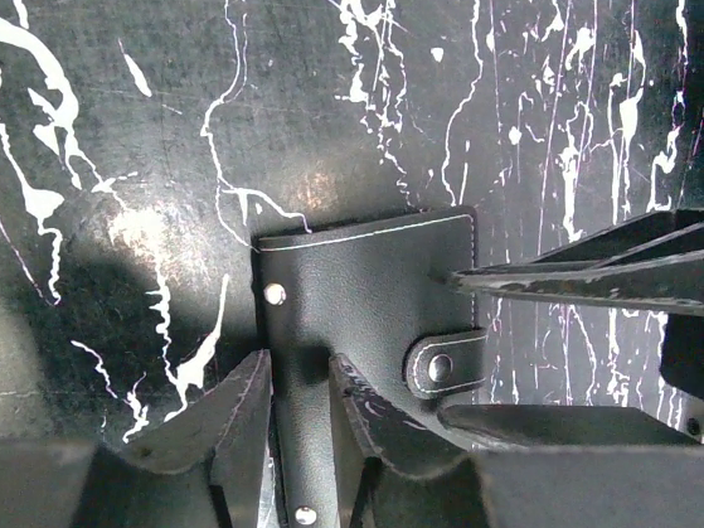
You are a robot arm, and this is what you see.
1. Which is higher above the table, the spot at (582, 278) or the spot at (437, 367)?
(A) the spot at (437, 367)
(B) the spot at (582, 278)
B
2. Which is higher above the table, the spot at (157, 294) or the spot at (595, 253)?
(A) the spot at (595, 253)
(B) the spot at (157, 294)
A
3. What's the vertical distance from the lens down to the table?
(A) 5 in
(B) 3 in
A
